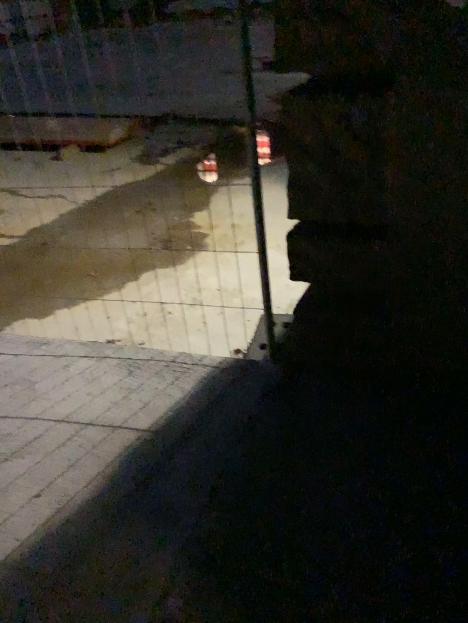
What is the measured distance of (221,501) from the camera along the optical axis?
70.4 inches

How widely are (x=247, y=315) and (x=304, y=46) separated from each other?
6.36 ft

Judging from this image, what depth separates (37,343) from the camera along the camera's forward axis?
112 inches

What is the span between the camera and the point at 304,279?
221 centimetres

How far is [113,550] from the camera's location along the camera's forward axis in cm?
168

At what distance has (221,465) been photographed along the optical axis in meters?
1.93

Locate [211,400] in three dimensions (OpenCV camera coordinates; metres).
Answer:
(-0.09, 0.36, 2.24)

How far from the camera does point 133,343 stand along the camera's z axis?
312 cm

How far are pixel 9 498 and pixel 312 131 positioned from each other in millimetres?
1657

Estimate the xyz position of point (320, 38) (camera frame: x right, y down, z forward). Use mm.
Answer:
(269, -855, 1714)

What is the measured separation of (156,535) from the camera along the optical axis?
5.60 ft

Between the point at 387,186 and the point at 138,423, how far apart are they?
1.29 meters

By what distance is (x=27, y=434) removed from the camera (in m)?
2.22

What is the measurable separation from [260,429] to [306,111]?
115 cm

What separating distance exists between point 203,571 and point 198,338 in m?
1.76

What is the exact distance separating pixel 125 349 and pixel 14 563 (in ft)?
3.90

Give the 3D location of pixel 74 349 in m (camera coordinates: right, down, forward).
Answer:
(-0.80, 0.19, 2.73)

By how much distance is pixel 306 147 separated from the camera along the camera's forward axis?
1.91 meters
